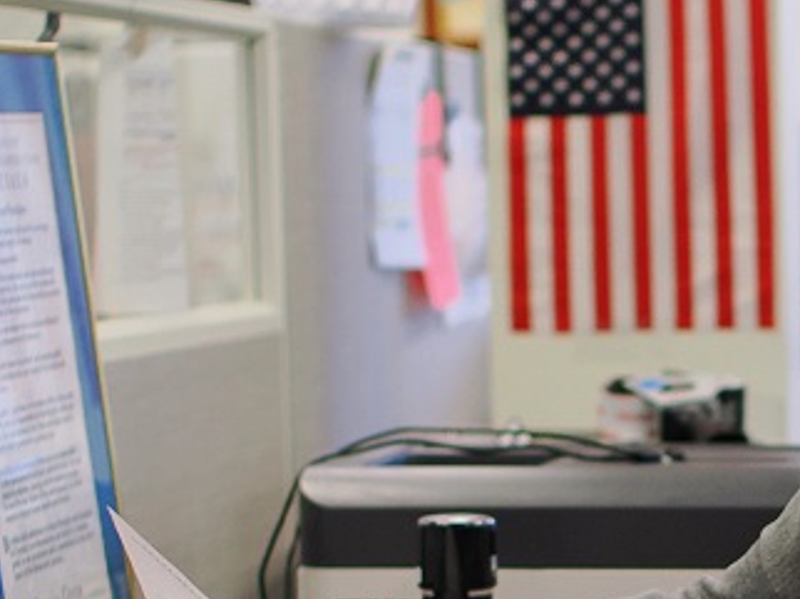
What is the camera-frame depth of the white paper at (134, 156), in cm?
258.6
